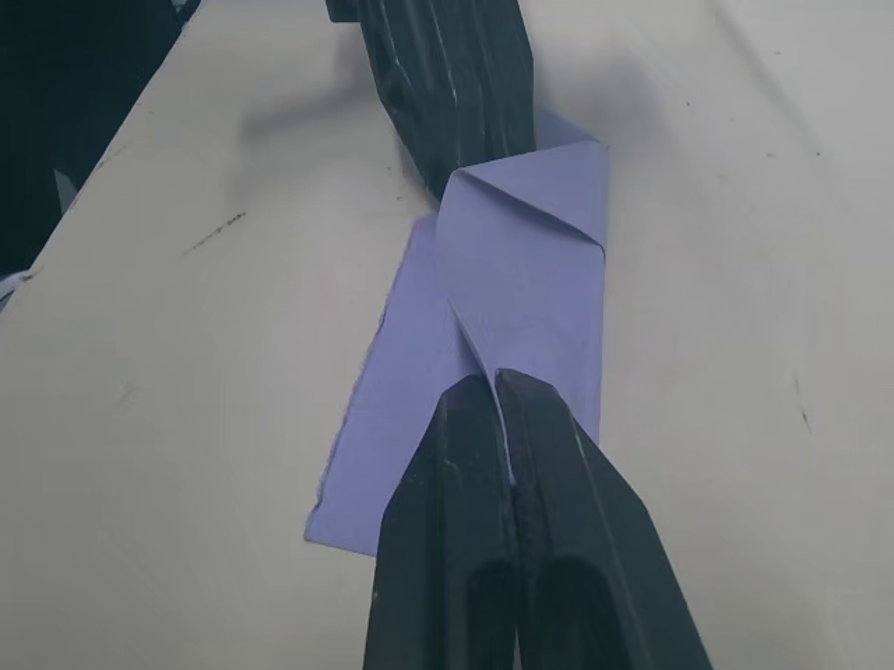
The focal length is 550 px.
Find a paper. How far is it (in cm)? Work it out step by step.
Pixel: (500, 275)
Endpoints: (386, 311), (598, 389)
Span in pixels = sqrt((598 - 386)**2 + (389 - 311)**2) = 226 px
True span ~ 4.6 cm
Distance from the camera = focal length * true span / span in pixels = 550 * 4.6 / 226 = 11.2 cm
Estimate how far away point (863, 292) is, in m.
0.110
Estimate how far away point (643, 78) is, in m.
0.146
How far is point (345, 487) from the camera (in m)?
0.096
